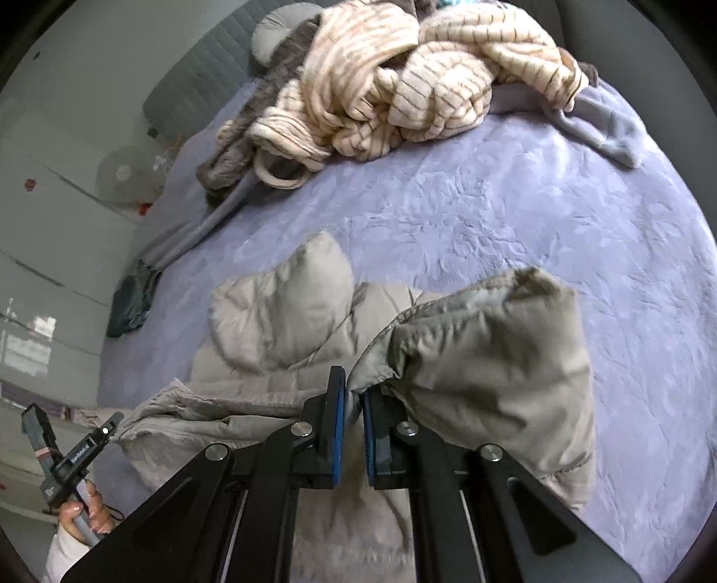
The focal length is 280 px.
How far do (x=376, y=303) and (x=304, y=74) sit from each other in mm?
328

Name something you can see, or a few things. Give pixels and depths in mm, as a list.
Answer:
- jacket (493, 368): 92 mm

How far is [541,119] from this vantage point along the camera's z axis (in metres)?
0.23

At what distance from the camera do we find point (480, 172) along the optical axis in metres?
0.26

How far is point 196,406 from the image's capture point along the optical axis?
0.535 feet

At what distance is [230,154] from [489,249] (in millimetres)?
415

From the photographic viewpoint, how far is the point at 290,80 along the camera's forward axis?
293mm

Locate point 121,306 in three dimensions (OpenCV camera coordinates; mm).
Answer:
(-835, 1, 732)

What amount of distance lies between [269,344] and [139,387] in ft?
1.75

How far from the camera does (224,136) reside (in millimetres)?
371

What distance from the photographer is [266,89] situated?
307 mm

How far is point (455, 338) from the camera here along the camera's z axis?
0.315 ft

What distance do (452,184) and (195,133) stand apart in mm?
1515

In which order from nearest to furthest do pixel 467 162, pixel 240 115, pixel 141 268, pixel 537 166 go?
pixel 537 166 → pixel 467 162 → pixel 240 115 → pixel 141 268

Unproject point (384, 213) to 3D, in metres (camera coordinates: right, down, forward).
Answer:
(0.036, -0.110, 0.314)

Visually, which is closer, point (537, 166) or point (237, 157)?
point (537, 166)

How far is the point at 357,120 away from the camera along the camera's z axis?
1.090 feet

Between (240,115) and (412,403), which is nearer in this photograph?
(412,403)
